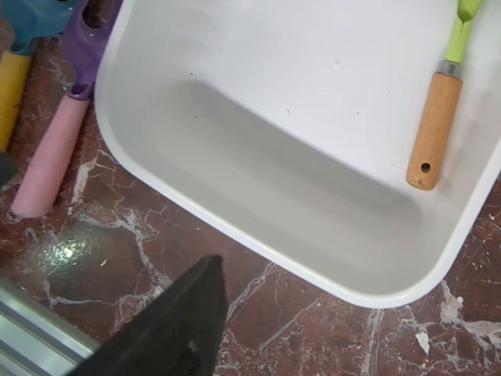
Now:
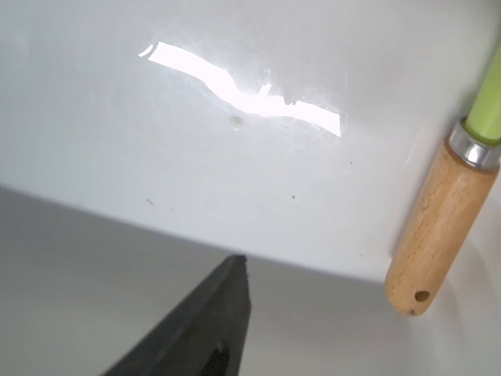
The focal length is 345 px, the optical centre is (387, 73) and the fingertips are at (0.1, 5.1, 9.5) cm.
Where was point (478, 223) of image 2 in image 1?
[457, 123]
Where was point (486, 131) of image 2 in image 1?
[452, 57]
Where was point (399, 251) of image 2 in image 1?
[414, 149]
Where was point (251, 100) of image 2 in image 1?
[345, 53]
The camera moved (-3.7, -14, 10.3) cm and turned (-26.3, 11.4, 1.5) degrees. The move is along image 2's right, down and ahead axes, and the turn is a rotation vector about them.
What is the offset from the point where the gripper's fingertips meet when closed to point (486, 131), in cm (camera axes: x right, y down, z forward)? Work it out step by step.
Match in image 1: (452, 57)
Lens distortion: small
Without the rotation = (452, 57) rotated by (26.3, -11.4, -1.5) degrees = (383, -117)
Disparity in y = -117 − 131 = -248 px
Pixels from centre = -117 − 73 = -190 px
Depth = (focal length × move down − pixels from centre × move ahead) ÷ disparity = (345 × (-14) − (-190) × 10.3) ÷ (-248) = (-4830 − (-1957)) ÷ (-248) = -2873 ÷ (-248) = 11.6 cm
Right of the camera ≈ 3.3 cm
Down from the camera ≈ 1.8 cm
Offset = (right, down, depth) − fingertips = (3.3, 1.8, 11.6) − (0.1, 5.1, 9.5) = (3.2, -3.3, 2.1) cm
Between the fingers? no
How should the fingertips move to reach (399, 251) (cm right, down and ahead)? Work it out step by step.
Match in image 1: (414, 149)
Lens distortion: small
Without the rotation = (414, 149) rotated by (26.3, -11.4, -1.5) degrees = (344, -13)
Disparity in y = -13 − 251 = -264 px
Pixels from centre = -13 − 73 = -86 px
Depth = (focal length × move down − pixels from centre × move ahead) ÷ disparity = (345 × (-14) − (-86) × 10.3) ÷ (-264) = (-4830 − (-885.8)) ÷ (-264) = -3944.2 ÷ (-264) = 14.9 cm
Right of the camera ≈ 0.5 cm
Down from the camera ≈ 7.2 cm
Offset = (right, down, depth) − fingertips = (0.5, 7.2, 14.9) − (0.1, 5.1, 9.5) = (0.4, 2.1, 5.4) cm
Between the fingers? no
